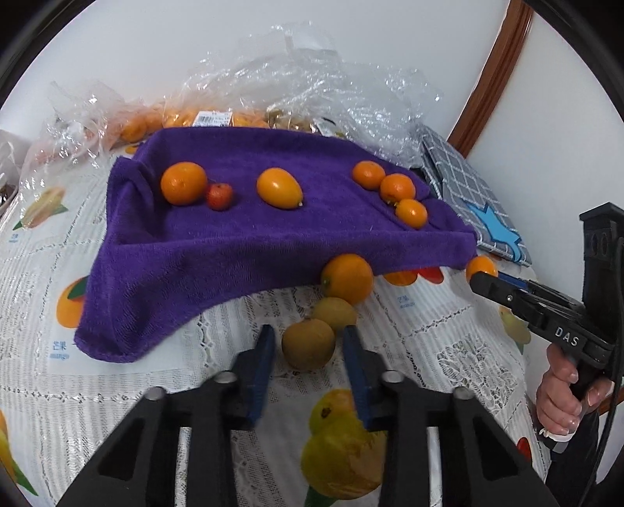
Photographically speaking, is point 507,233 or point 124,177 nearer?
point 124,177

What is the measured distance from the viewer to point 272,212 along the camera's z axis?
0.649ft

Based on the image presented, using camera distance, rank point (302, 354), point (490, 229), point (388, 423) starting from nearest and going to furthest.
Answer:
1. point (388, 423)
2. point (302, 354)
3. point (490, 229)

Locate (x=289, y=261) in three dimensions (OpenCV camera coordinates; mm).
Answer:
(-11, -5, 143)

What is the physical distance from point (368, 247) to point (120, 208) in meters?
0.169

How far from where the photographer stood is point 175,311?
11.7 centimetres

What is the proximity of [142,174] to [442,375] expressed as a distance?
266 millimetres

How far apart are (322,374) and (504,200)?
2.200ft

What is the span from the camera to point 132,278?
0.096 metres

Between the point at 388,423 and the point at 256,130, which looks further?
the point at 256,130

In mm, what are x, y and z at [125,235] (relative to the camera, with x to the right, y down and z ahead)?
(-104, -20, 106)

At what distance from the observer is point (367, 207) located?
0.251 meters

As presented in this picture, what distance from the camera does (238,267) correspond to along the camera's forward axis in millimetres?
130

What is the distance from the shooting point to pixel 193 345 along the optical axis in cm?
11.4

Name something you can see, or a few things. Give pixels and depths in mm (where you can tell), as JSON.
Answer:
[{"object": "yellow-brown fruit", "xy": [307, 343], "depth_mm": 113}, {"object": "orange", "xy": [346, 278], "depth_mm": 144}, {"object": "small red fruit", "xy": [220, 195], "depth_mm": 173}, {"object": "purple towel", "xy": [272, 233]}]

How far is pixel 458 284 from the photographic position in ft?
0.720

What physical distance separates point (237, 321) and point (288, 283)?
4.2 cm

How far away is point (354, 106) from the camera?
322 millimetres
